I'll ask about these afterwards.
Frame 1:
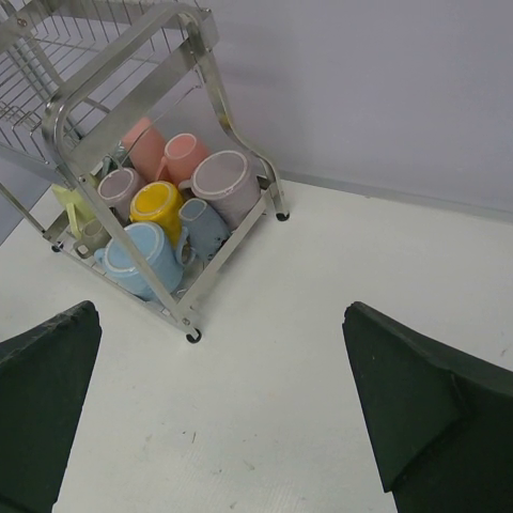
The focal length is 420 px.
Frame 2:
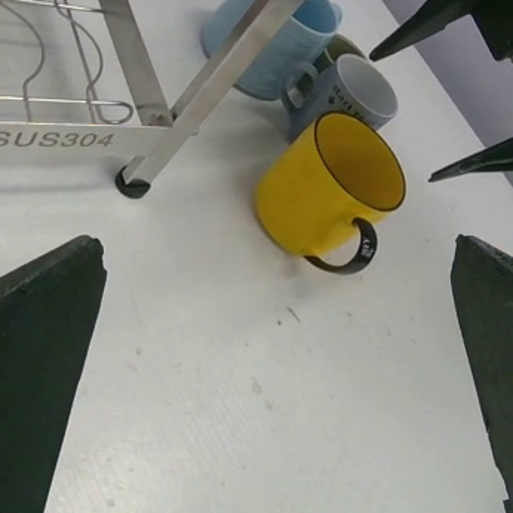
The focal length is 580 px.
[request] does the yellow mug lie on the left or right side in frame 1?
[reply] Left.
